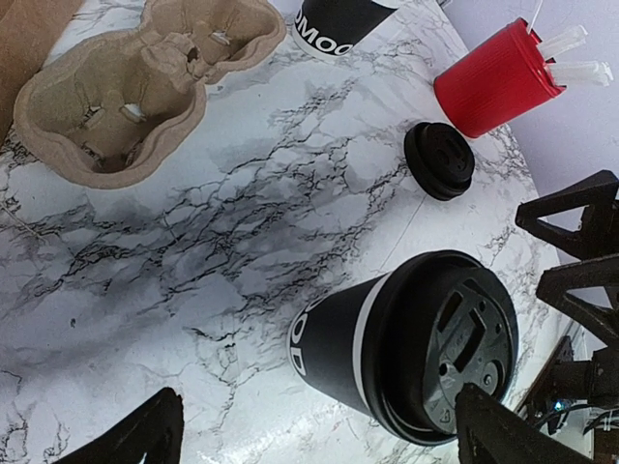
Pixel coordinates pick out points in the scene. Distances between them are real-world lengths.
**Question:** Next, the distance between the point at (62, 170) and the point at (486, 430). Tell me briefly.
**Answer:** Around 20.3 cm.

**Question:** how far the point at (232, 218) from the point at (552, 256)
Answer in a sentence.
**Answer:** They're about 53.6 cm apart.

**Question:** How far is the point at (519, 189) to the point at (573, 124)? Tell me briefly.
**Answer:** Close to 19.3 cm.

